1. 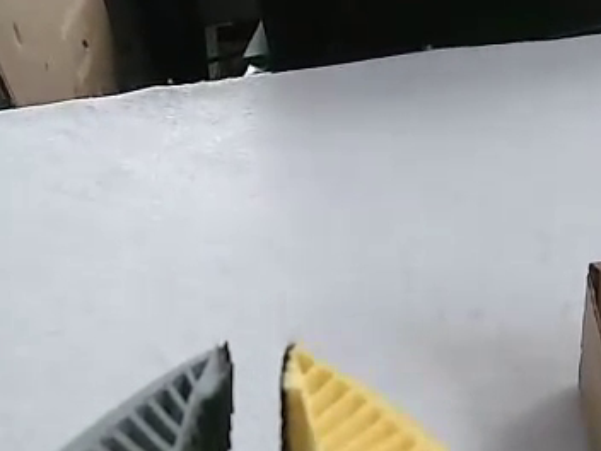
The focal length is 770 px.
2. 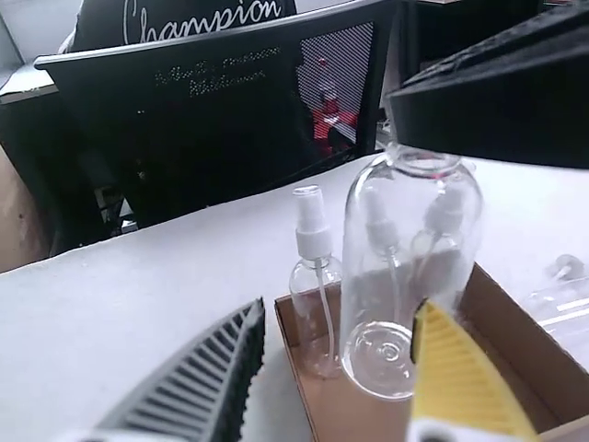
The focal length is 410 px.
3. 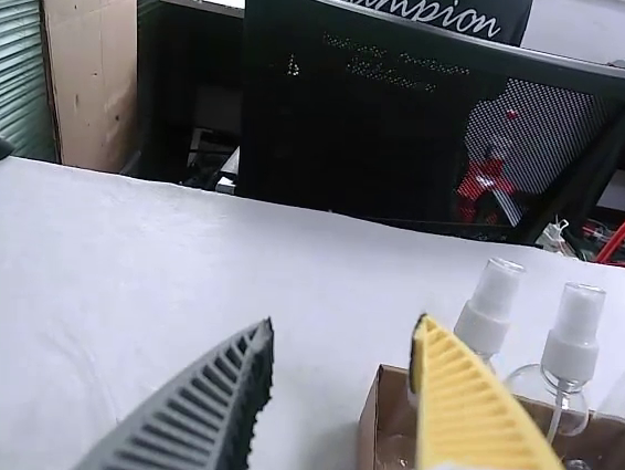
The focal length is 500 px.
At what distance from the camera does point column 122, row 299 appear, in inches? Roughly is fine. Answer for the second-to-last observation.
17 inches
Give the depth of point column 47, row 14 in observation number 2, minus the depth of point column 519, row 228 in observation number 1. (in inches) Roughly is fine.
54 inches
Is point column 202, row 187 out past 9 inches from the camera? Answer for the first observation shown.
yes
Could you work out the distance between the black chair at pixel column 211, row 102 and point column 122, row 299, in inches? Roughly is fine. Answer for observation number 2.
12 inches
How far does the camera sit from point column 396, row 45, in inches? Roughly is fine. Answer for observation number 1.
24 inches
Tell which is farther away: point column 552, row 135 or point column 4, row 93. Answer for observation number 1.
point column 4, row 93
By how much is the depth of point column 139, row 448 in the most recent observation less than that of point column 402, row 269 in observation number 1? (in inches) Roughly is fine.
9 inches
